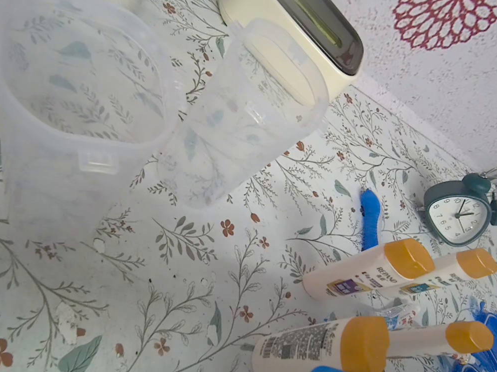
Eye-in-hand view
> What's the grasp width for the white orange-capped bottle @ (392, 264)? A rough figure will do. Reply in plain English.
It measures about 4 centimeters.
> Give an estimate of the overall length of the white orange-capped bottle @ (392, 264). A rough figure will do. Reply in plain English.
That's around 12 centimeters.
